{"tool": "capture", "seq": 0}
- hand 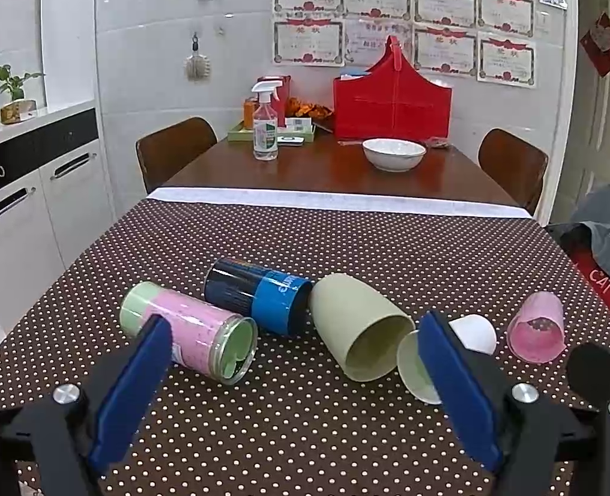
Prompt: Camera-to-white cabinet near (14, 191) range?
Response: 99 centimeters

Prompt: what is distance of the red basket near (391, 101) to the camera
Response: 117 centimeters

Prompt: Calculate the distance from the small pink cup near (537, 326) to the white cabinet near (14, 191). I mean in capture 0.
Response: 146 centimeters

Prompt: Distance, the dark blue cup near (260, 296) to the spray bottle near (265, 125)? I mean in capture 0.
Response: 68 centimeters

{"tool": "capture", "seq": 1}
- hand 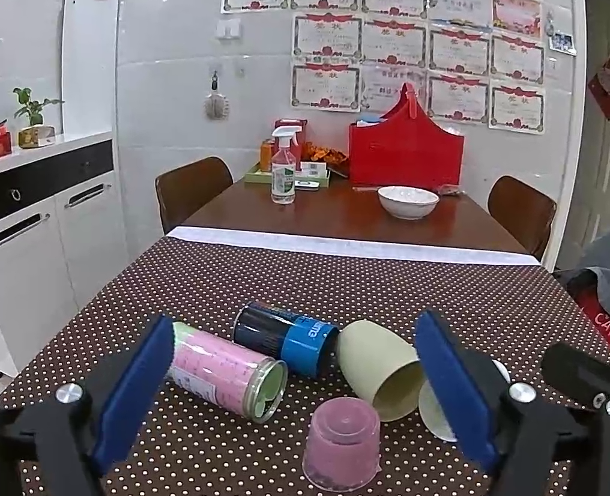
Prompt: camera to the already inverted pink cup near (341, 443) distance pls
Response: 26 centimeters

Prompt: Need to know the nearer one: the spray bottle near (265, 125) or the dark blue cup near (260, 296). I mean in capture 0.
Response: the dark blue cup

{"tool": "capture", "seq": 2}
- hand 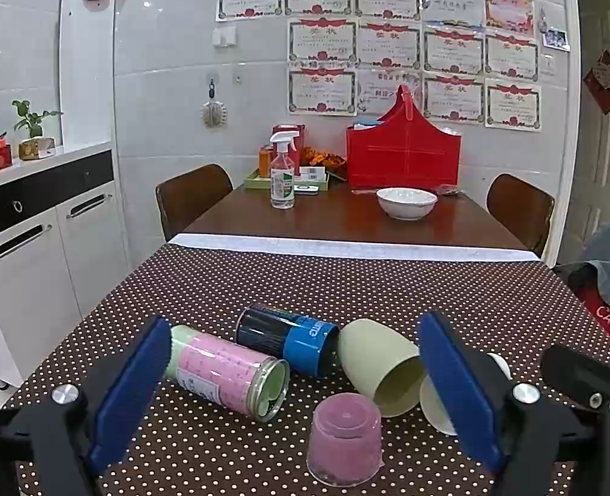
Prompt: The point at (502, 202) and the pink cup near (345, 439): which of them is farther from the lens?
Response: the point at (502, 202)

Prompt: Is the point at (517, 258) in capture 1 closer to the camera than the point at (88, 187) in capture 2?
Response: yes

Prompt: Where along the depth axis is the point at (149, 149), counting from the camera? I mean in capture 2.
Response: 154 centimeters

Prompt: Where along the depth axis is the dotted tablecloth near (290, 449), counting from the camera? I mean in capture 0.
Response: 28 centimeters

